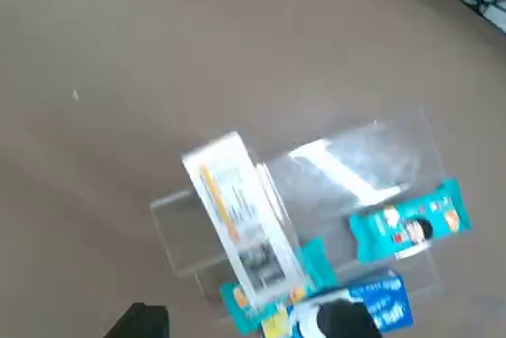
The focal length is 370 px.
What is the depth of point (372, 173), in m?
0.42
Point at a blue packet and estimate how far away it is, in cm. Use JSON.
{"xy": [435, 215], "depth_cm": 39.2}
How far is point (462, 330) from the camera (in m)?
0.53
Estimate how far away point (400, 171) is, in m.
0.41
